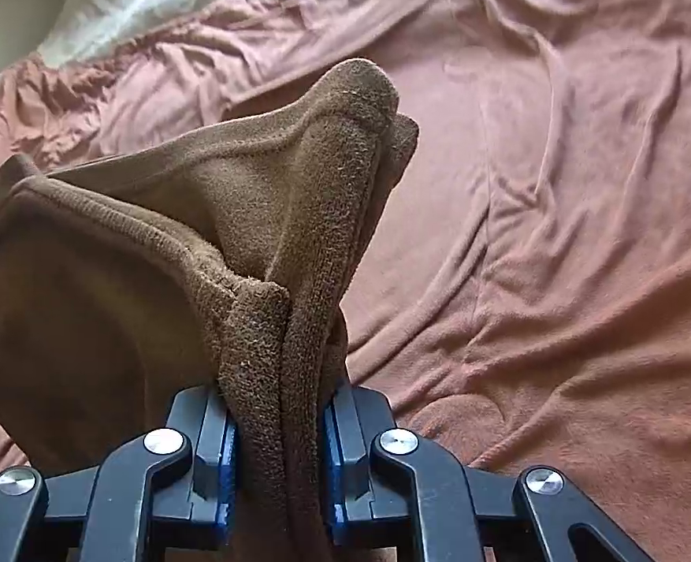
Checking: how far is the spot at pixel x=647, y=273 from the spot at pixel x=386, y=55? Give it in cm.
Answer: 46.0 cm
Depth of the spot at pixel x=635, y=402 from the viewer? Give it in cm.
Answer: 27.0 cm
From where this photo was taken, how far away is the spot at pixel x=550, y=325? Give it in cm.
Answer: 32.7 cm
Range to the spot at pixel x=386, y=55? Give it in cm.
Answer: 62.2 cm
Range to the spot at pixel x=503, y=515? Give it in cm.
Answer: 7.0 cm
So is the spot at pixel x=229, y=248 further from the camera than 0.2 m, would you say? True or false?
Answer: false
